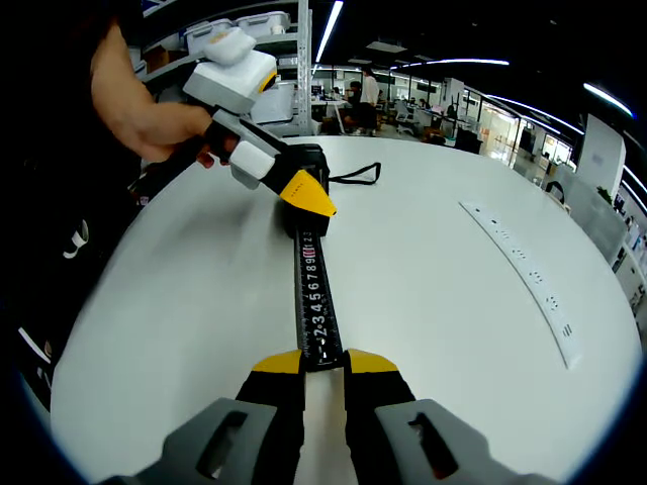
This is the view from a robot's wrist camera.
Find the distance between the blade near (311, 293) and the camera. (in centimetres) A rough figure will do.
The depth is 15 cm.
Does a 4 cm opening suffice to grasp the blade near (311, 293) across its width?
yes
